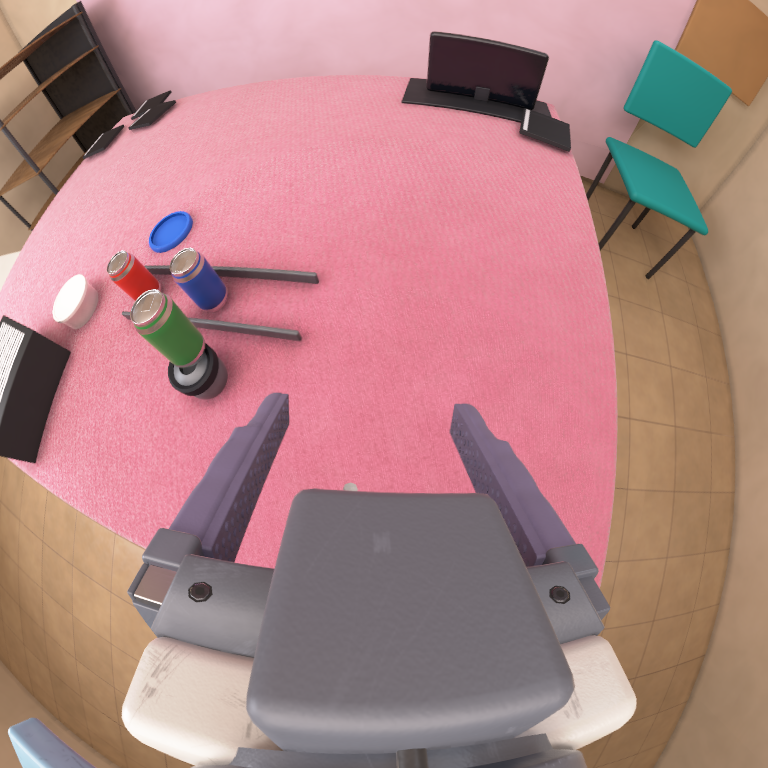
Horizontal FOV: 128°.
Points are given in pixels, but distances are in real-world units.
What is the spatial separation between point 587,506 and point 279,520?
44.3cm

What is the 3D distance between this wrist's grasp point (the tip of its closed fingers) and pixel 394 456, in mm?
298

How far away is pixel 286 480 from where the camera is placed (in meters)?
0.445

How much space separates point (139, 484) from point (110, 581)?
1238mm

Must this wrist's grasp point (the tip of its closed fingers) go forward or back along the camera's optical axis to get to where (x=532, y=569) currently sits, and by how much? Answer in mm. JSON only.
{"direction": "back", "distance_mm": 109}

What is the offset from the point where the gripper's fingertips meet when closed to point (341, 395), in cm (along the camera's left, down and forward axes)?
(5.3, 0.1, 31.2)

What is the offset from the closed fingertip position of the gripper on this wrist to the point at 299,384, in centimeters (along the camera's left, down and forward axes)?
(11.6, -1.4, 31.8)

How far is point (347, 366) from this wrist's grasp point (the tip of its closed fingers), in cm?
33.0

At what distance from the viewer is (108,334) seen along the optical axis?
524 mm

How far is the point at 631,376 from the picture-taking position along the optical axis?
124.8 cm

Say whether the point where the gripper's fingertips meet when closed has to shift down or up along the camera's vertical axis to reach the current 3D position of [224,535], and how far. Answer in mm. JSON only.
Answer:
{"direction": "down", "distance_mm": 25}

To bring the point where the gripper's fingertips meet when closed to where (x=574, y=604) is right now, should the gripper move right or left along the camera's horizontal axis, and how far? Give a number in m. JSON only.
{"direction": "right", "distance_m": 0.043}

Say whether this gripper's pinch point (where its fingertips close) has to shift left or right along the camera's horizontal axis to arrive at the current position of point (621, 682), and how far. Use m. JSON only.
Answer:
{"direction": "right", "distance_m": 0.045}

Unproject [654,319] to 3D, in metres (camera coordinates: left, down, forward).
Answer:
(-1.364, -0.325, 1.334)

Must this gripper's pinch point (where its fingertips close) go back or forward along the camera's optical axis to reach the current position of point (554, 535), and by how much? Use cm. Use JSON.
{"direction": "back", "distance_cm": 8.7}

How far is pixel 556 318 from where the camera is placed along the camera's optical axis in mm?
512

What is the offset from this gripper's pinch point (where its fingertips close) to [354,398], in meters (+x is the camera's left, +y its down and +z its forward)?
(0.035, 0.006, 0.310)

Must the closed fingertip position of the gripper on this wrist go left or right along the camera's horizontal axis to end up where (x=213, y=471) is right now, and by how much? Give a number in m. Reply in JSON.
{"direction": "left", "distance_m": 0.048}

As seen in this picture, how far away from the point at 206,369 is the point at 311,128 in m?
0.680

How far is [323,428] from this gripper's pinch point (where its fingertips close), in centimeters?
31.2
